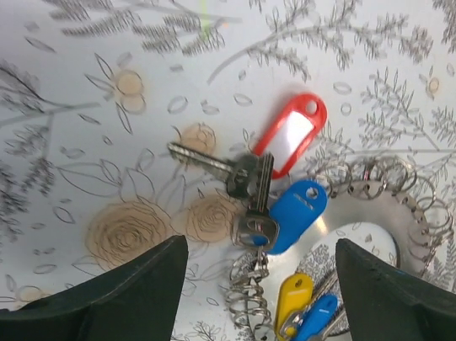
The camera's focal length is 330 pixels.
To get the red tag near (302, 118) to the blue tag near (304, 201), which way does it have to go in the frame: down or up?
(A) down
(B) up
A
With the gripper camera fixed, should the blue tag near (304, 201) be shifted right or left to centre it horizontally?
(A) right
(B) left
B
